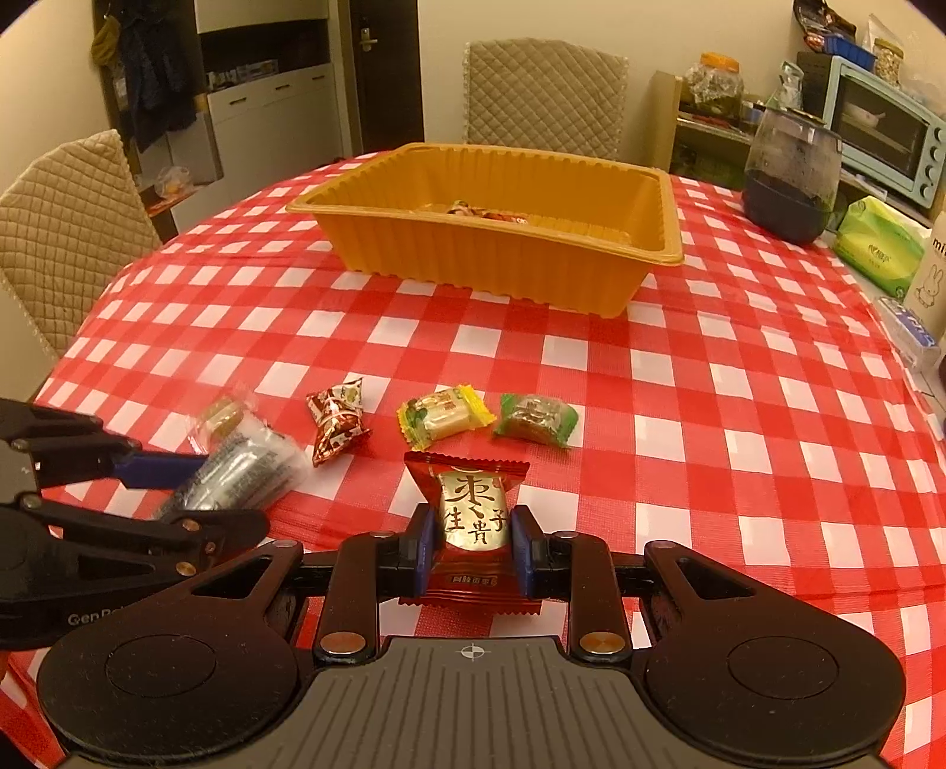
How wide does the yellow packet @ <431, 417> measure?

About 0.024 m

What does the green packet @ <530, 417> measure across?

About 0.023 m

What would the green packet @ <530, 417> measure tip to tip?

About 0.039 m

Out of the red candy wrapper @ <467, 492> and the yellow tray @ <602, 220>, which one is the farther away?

The yellow tray

